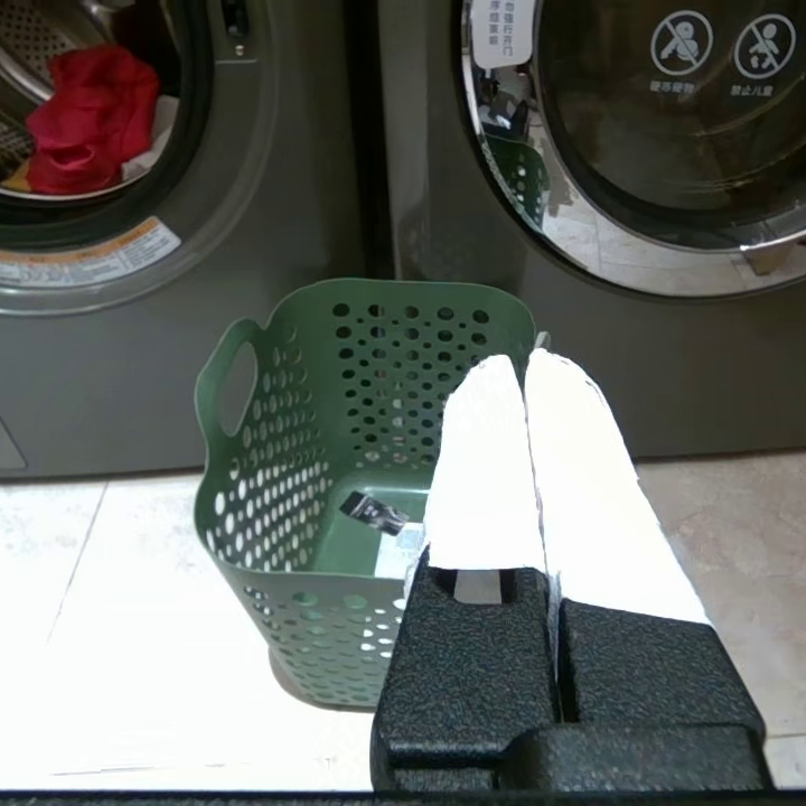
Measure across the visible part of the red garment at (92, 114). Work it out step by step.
True size ≈ 16.5 cm
Edges: (92, 48), (92, 190)
Size in the image = 190 − 48 = 142 px
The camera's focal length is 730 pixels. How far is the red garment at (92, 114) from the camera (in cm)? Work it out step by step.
Distance = focal length × true size / size in the image = 730 × 16.5 / 142 = 84.8 cm
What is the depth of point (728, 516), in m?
0.97
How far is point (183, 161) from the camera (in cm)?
73.1
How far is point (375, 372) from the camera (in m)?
0.88
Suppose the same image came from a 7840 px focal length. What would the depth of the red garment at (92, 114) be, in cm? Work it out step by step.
Distance = focal length × true size / size in the image = 7840 × 16.5 / 142 = 911.0 cm
